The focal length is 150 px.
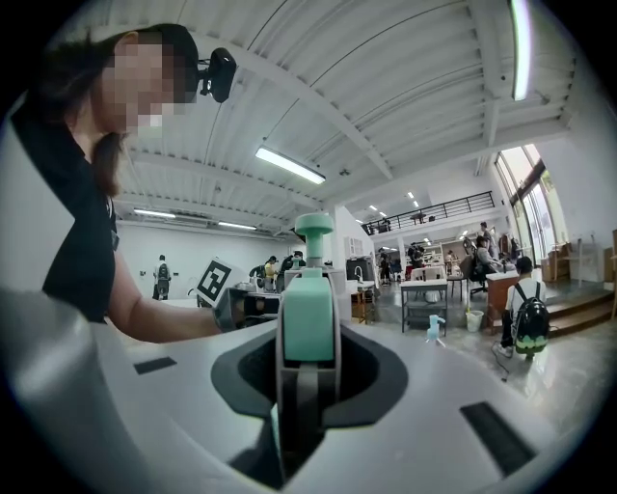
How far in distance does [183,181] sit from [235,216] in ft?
5.619

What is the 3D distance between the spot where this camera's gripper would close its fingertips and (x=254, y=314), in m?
0.117

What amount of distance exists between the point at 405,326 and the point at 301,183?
3.301 m

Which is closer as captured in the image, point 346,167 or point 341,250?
point 346,167

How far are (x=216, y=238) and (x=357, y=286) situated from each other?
14.757 ft

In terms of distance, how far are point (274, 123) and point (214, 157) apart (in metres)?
1.132

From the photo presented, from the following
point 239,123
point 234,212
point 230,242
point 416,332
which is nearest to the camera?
point 239,123

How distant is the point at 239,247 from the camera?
15.411 ft

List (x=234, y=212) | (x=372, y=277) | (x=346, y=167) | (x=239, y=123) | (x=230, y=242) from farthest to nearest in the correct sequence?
(x=230, y=242) → (x=234, y=212) → (x=372, y=277) → (x=346, y=167) → (x=239, y=123)

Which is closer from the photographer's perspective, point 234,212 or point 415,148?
point 415,148

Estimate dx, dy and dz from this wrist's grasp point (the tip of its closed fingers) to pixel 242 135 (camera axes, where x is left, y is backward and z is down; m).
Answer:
(0.917, -1.428, -1.532)

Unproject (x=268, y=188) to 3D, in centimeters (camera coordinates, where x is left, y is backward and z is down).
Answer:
(88.0, -274.0, -117.8)

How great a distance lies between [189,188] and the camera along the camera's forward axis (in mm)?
2405

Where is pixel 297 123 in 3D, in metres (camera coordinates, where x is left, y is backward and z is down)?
(0.184, -1.485, -1.535)

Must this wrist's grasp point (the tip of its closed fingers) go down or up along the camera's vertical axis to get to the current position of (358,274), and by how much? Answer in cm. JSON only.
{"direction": "down", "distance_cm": 52.8}

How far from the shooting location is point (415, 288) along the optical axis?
178.1 centimetres

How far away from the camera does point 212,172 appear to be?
2011 mm

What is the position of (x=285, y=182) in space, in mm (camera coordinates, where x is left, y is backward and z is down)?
(534, -2776, -1304)

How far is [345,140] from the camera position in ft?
5.817

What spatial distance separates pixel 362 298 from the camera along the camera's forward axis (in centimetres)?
240.5

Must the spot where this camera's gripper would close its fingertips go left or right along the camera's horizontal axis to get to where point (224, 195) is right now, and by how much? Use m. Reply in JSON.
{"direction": "left", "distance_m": 2.000}

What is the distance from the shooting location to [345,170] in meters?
1.991

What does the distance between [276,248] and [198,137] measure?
4313 mm

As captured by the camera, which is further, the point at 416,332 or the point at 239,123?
the point at 416,332

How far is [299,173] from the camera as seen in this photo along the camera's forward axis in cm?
204.1

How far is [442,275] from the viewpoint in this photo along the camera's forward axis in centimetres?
227.7

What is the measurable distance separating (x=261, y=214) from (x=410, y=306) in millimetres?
4320
